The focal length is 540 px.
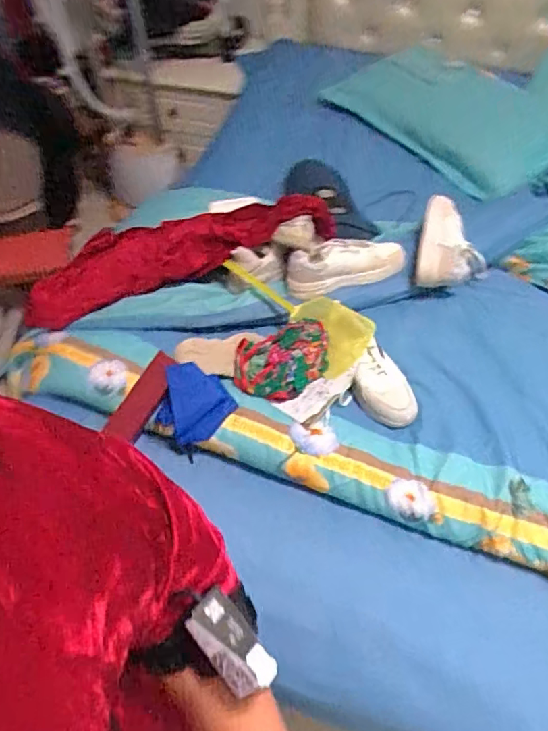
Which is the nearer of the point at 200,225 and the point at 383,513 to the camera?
the point at 383,513

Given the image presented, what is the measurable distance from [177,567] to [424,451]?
66.6 centimetres

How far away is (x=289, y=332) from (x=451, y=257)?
1.346 feet

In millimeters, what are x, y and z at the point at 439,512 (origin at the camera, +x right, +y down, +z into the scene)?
(266, 237, 868)

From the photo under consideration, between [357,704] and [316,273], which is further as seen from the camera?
[316,273]

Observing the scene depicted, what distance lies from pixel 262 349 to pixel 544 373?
0.577m

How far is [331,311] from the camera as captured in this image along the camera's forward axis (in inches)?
40.15

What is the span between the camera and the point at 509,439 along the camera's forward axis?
41.71 inches

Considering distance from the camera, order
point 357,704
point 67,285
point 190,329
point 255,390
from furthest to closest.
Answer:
point 67,285 → point 190,329 → point 255,390 → point 357,704

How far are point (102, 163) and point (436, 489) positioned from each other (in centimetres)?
197.7

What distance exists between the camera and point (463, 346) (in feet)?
3.810

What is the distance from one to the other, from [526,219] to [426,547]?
91.9cm

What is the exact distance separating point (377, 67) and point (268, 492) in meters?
1.733

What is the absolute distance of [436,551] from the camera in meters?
0.865

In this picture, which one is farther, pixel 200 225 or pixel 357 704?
pixel 200 225

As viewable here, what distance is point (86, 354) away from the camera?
1049 mm

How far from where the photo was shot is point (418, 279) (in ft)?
3.881

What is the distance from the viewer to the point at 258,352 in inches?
39.51

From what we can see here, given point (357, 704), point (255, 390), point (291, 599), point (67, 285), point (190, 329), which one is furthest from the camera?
point (67, 285)

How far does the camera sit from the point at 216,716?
1.226 feet

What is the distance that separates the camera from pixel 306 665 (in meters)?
0.826

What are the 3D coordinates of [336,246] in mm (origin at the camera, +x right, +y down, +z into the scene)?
(129, -247, 1125)

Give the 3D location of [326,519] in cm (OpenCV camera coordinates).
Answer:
(8.9, 26.3, 91.7)
